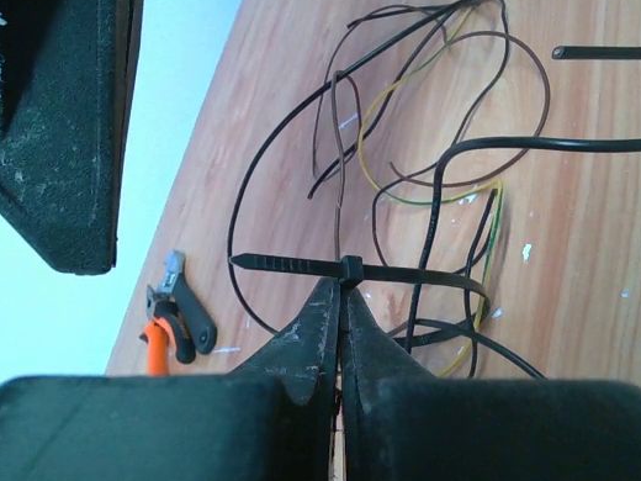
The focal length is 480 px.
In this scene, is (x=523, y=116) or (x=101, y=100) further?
(x=523, y=116)

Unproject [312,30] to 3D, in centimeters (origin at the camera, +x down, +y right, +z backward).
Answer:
(-20.1, -0.7, -45.6)

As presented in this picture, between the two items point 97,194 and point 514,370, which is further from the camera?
point 514,370

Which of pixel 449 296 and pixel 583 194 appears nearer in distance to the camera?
pixel 583 194

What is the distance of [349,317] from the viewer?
111 mm

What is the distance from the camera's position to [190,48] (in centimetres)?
72.7

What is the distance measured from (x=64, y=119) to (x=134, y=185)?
0.596m

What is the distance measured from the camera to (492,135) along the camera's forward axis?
21.9cm

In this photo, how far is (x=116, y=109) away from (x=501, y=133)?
167 mm

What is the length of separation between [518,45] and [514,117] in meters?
0.042

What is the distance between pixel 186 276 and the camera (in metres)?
0.489

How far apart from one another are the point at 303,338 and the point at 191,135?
0.648 m

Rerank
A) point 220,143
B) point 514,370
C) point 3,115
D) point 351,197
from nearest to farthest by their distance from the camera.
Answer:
point 3,115 < point 514,370 < point 351,197 < point 220,143

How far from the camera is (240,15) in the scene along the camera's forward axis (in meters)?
0.716

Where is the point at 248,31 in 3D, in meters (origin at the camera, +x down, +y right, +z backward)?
(-0.283, -0.097, -0.650)

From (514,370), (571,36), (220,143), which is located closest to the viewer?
(514,370)

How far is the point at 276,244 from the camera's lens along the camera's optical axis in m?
0.355

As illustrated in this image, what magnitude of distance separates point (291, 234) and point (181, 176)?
361 mm

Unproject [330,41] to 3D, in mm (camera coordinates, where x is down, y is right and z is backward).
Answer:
(-171, 9, -410)

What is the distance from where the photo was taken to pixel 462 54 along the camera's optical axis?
10.11 inches

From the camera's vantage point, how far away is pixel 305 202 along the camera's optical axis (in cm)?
34.4

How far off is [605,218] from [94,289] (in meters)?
0.616

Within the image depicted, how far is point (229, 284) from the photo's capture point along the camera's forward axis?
400mm
